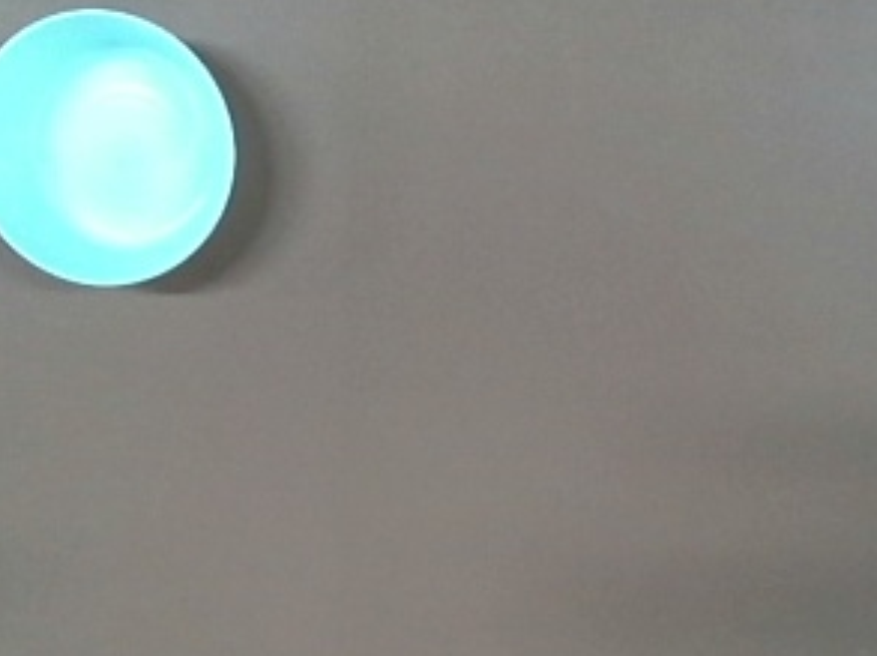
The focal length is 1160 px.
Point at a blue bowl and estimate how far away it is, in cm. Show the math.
Location: (100, 136)
Edge pixels: (2, 48), (199, 245)
Apparent size = sqrt((199 - 2)^2 + (245 - 48)^2) = 279 px
Real size ≈ 12.0 cm
Distance = focal length * real size / apparent size = 1160 * 12.0 / 279 = 49.9 cm
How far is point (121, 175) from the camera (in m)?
0.551
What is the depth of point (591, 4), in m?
0.534
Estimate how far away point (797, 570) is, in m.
0.588
